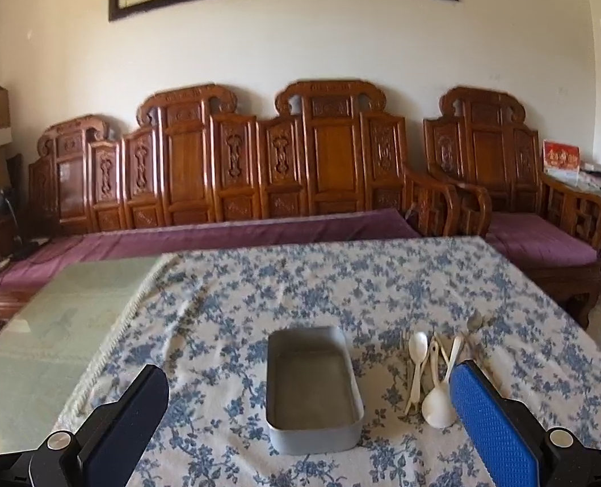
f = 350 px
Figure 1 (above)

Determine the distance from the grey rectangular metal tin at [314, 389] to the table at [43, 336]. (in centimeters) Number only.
62.7
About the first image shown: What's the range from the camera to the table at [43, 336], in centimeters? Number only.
62.2
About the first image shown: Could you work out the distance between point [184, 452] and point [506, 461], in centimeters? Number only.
43.8
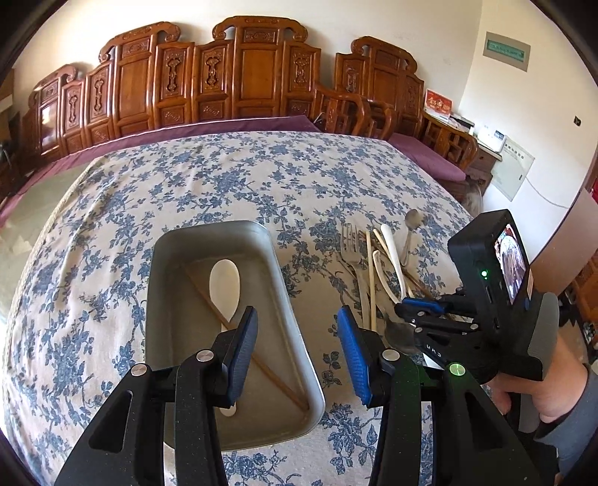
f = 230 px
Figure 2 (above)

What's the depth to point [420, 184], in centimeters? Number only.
51.3
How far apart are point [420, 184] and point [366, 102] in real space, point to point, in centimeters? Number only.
42.8
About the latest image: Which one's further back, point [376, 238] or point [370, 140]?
point [370, 140]
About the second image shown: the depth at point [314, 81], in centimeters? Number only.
103.4
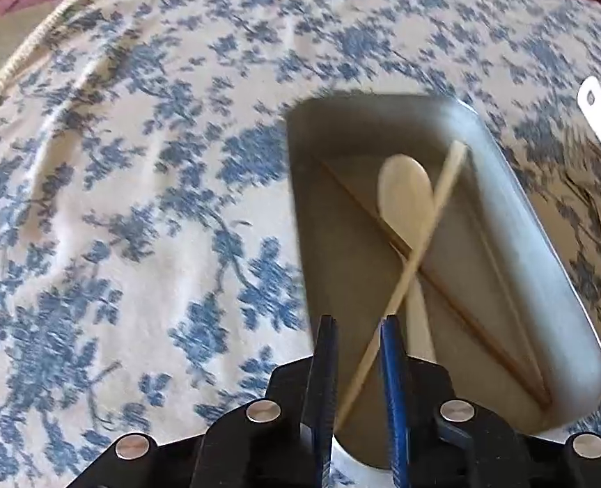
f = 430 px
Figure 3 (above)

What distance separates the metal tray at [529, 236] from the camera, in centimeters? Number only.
19.8
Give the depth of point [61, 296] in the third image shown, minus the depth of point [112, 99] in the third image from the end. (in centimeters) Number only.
-132.3
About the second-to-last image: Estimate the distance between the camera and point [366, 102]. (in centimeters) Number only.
69.1
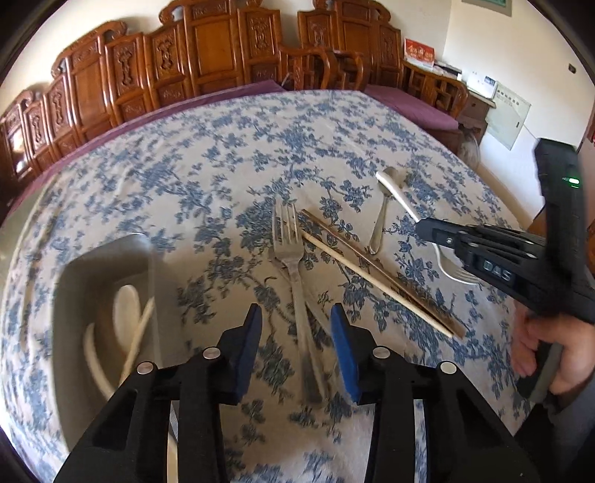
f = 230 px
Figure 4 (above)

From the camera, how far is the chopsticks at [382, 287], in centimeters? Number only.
19.1
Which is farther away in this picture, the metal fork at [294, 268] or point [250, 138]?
point [250, 138]
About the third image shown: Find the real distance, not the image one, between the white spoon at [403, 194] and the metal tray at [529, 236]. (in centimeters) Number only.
8.1
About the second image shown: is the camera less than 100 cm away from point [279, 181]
yes
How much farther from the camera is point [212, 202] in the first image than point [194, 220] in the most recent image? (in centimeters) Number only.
139.6
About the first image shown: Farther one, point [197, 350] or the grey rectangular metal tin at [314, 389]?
point [197, 350]
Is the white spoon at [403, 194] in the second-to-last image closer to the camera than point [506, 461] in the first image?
no
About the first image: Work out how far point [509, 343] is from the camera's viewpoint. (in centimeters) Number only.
54.5
